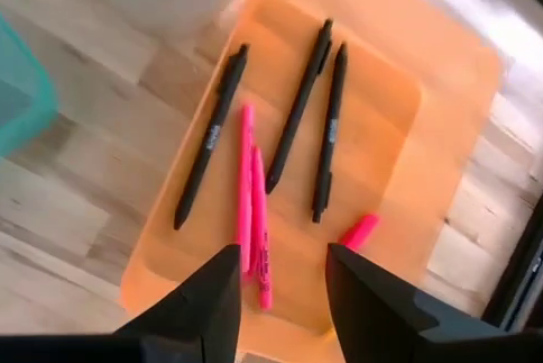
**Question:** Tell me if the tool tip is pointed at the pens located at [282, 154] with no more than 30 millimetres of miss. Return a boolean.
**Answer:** True

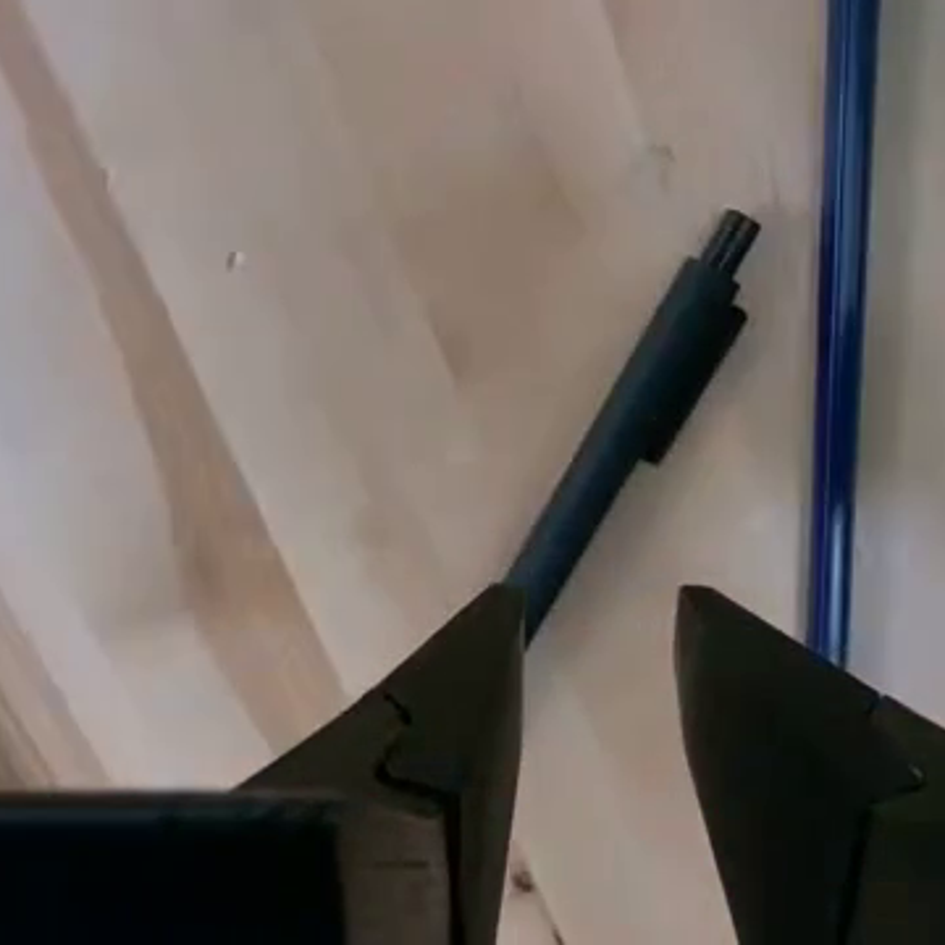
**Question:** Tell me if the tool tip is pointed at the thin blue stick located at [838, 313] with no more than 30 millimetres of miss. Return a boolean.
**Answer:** False

